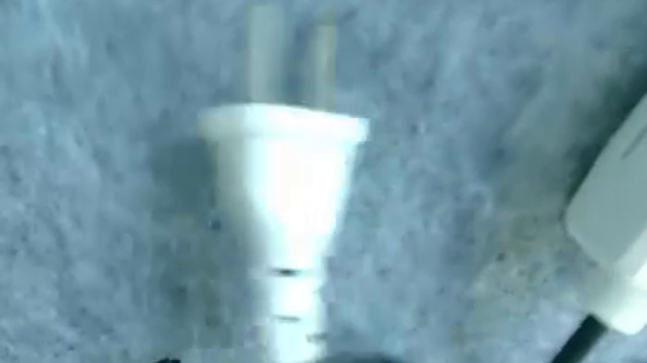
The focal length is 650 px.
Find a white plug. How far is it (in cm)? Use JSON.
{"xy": [283, 156], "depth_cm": 10.6}
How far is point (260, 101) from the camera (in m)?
0.107
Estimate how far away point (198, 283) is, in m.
0.120
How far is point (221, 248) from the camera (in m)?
0.118
